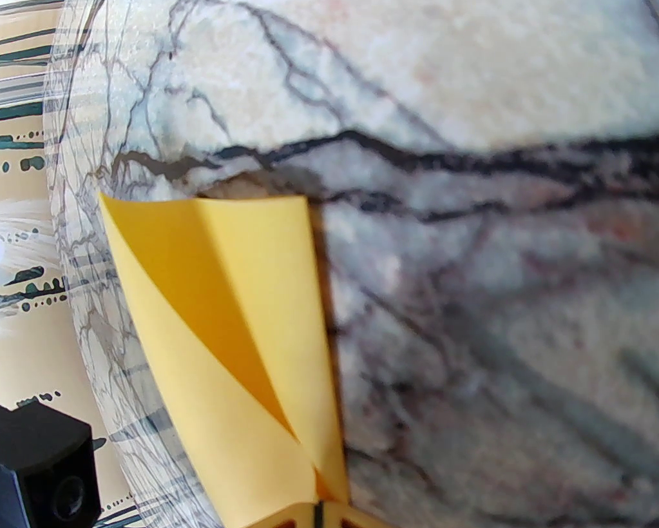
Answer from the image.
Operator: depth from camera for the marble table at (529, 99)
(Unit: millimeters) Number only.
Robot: 42
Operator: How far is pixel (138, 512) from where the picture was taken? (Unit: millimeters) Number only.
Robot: 627
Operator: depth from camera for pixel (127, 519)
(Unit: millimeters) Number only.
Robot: 615
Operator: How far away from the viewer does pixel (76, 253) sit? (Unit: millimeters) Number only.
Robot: 333
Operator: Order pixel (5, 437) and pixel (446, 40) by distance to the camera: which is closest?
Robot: pixel (446, 40)
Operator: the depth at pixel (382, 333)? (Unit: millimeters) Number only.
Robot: 68
